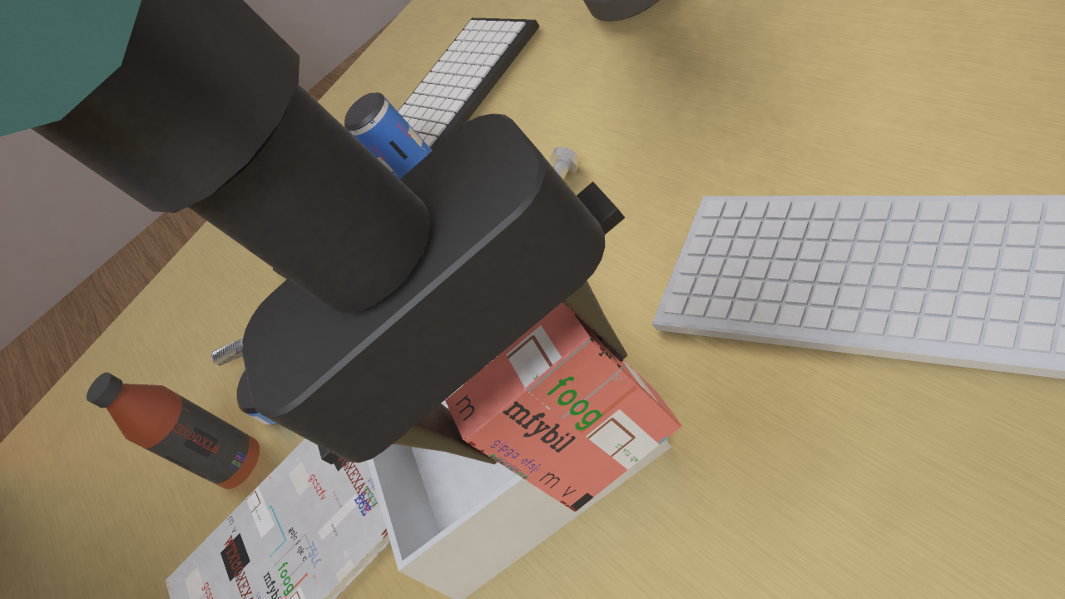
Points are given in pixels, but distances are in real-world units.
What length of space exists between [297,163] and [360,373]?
67 millimetres

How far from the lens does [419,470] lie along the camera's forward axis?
71.2cm

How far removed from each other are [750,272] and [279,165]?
1.593 ft

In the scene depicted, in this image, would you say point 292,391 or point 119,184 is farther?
point 292,391

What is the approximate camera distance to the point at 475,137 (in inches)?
10.11

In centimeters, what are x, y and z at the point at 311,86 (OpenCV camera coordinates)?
(-92.7, -89.5, 342.8)

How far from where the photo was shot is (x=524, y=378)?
29.9 cm

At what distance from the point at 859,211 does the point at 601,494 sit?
0.930 ft

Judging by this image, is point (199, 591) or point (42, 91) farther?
point (199, 591)

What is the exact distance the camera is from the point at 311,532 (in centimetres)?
72.8

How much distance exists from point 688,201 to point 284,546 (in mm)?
476

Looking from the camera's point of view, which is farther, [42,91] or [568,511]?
[568,511]

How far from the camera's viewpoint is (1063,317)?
1.604 feet

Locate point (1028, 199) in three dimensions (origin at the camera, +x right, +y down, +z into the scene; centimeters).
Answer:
(33.1, -6.7, 54.6)

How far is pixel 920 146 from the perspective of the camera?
63.1 cm

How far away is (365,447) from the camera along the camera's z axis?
259 mm

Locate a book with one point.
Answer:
(290,535)

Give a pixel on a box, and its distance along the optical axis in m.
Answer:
(562, 410), 0.311 m

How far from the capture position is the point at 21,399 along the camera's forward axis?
3220mm
